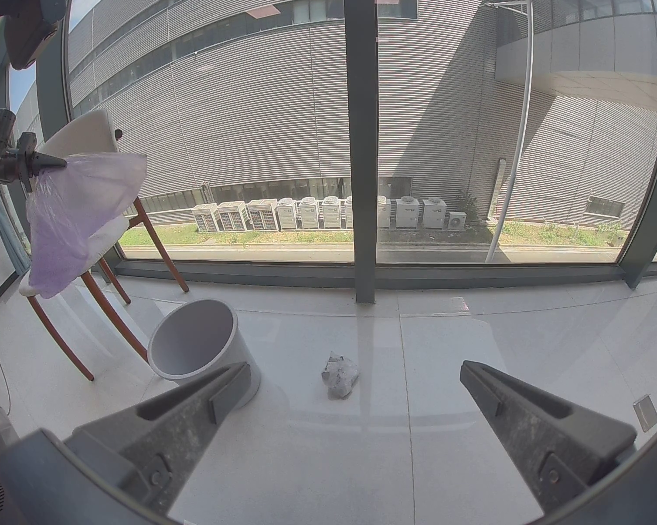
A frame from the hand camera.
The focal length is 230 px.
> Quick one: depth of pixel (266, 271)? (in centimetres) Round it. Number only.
92
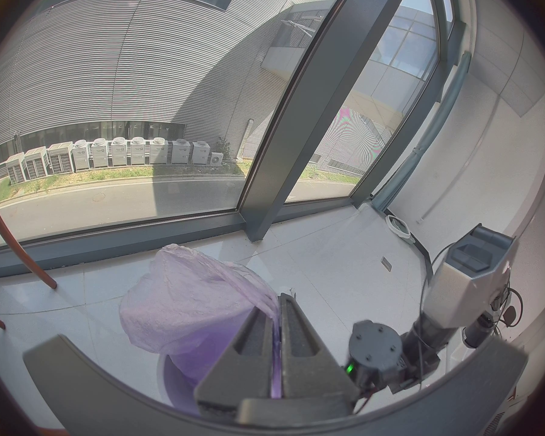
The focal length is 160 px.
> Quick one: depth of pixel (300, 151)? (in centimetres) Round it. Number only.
44
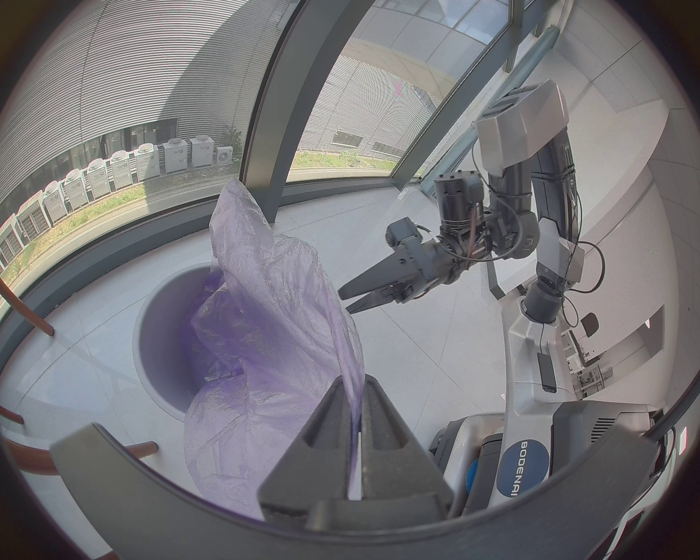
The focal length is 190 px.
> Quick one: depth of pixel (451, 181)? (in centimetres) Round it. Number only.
18
